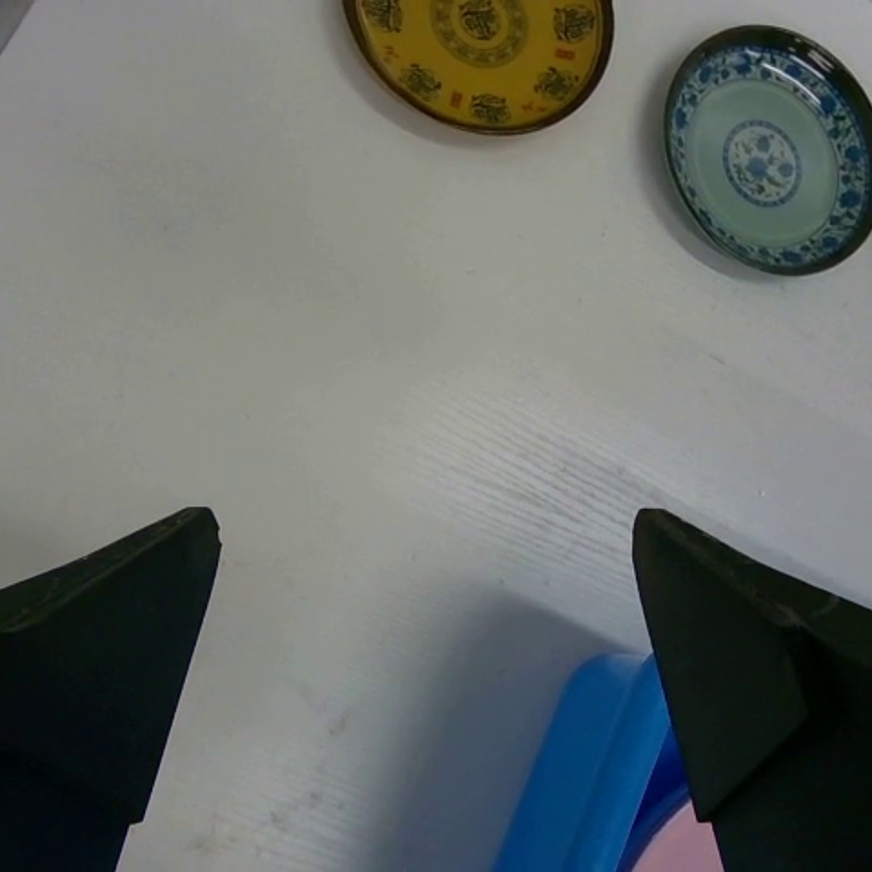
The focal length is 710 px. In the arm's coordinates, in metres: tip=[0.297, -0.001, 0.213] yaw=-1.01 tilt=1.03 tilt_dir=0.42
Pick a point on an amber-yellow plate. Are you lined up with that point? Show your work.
Amber-yellow plate: pixel (480, 55)
Spot straight below the gripper: (353, 531)
Error right in the image ≈ 0.064 m
Error up in the image ≈ 0.256 m
Image right, in the arm's axes = (cos(yaw), sin(yaw)) = (cos(-1.01), sin(-1.01)) = (0.532, -0.847)
Image up, in the arm's axes = (-sin(yaw), cos(yaw)) = (0.847, 0.532)
Move = error right × image right + error up × image up = 0.064 × (0.532, -0.847) + 0.256 × (0.847, 0.532) = (0.251, 0.082) m
Goal = tip + move = (0.297, -0.001) + (0.251, 0.082) = (0.548, 0.081) m
Distance to move = √(0.251² + 0.082²) = 0.264 m
Lined up (within 0.02 m)? 0.264 ≥ 0.02, so no
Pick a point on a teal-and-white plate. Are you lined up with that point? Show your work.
Teal-and-white plate: pixel (774, 146)
Spot straight below the gripper: (353, 531)
Error right in the image ≈ 0.248 m
Error up in the image ≈ 0.229 m
Image right, in the arm's axes = (cos(yaw), sin(yaw)) = (cos(-1.01), sin(-1.01)) = (0.532, -0.847)
Image up, in the arm's axes = (-sin(yaw), cos(yaw)) = (0.847, 0.532)
Move = error right × image right + error up × image up = 0.248 × (0.532, -0.847) + 0.229 × (0.847, 0.532) = (0.326, -0.088) m
Goal = tip + move = (0.297, -0.001) + (0.326, -0.088) = (0.623, -0.089) m
Distance to move = √(0.326² + (-0.088)²) = 0.338 m
Lined up (within 0.02 m)? 0.338 ≥ 0.02, so no
